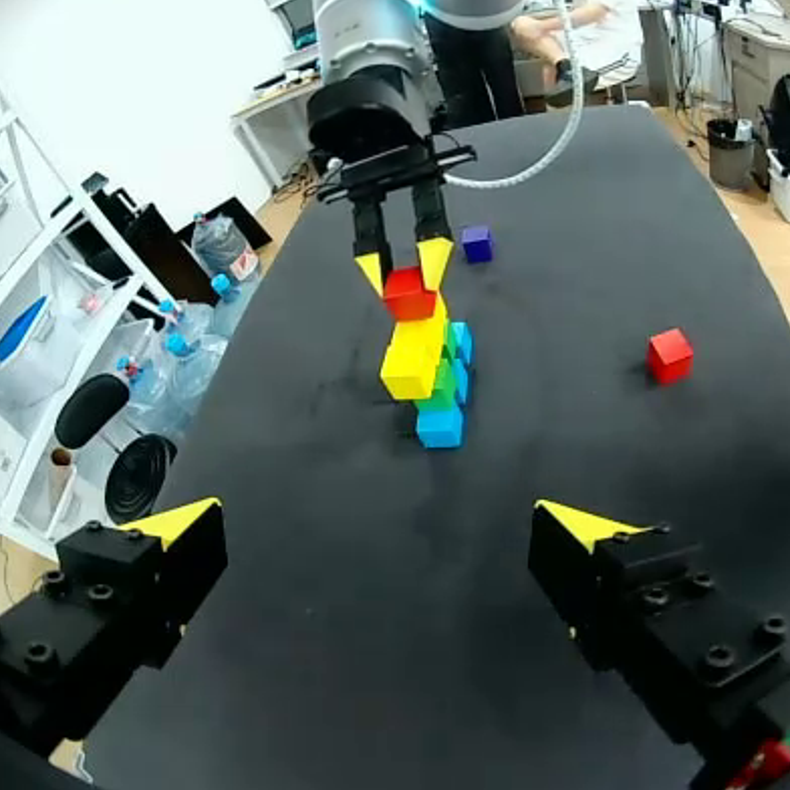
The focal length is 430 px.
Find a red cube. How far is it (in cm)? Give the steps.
Location: (406, 293)
Opposite edges: (393, 271), (422, 317)
Apparent span = √((422 - 393)² + (317 - 271)²) = 54 px
Real span ≈ 4.2 cm
Depth = focal length · real span / apparent span = 430 · 4.2 / 54 = 33.4 cm
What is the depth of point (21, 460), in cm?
101.3
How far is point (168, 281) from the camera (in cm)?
182.8
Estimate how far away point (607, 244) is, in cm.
42.2
